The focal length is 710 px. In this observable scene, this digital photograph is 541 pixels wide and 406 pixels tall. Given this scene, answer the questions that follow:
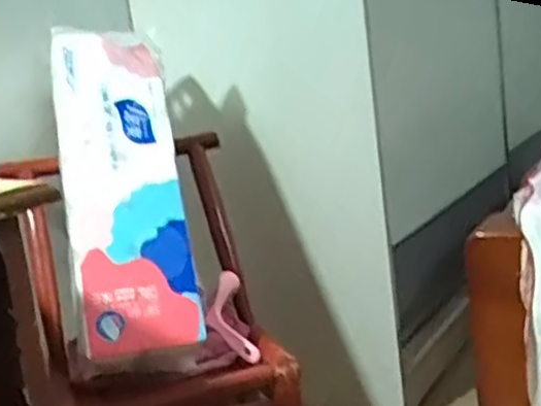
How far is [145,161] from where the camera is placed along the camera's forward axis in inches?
44.08

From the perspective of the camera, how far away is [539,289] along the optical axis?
1.041 metres

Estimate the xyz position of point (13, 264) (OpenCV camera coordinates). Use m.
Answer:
(-0.287, 0.069, 0.799)

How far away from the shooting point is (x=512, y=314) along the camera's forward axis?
106.8cm

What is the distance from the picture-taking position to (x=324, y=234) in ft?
4.507

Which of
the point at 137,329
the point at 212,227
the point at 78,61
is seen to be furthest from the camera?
the point at 212,227

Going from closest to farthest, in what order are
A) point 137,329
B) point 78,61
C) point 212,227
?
point 137,329 < point 78,61 < point 212,227

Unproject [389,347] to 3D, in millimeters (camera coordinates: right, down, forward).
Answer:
(242, 296, 1447)

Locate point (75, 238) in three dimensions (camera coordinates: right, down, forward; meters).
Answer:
(-0.292, 0.053, 1.071)

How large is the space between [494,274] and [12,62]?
84.4 cm

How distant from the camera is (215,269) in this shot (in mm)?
1231

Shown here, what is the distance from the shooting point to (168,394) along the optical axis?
115.2 cm

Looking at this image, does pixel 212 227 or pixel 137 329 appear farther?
pixel 212 227

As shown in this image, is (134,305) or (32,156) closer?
(134,305)

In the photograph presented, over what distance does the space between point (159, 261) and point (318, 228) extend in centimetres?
39.9

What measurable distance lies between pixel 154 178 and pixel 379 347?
2.108 feet

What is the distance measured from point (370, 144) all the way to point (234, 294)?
346mm

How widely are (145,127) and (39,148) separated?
0.726 ft

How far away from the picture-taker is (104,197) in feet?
3.571

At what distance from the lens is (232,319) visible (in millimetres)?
1206

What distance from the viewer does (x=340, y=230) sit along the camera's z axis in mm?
1338

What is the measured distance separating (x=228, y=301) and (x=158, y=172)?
0.261m

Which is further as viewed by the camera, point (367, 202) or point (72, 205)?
point (367, 202)
